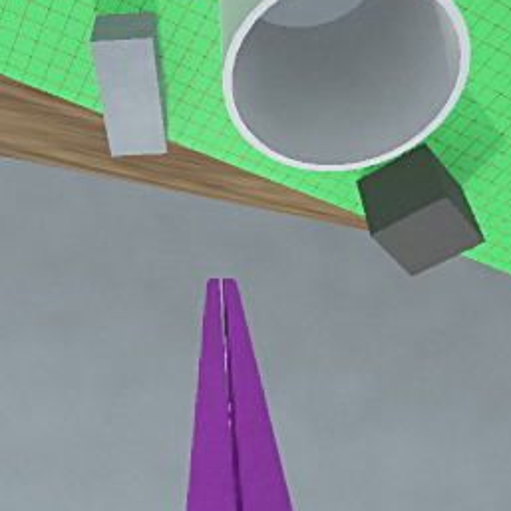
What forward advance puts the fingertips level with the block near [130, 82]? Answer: Depth-wise, along the approach, the block near [130, 82] lies in front of the fingers by 18.8 cm.
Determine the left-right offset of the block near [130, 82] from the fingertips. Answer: The lateral move that lines the hand up with the block near [130, 82] is 3.4 cm left.
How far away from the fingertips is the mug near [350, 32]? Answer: The Euclidean distance from the gripper fingertips to the mug near [350, 32] is 20.7 cm.
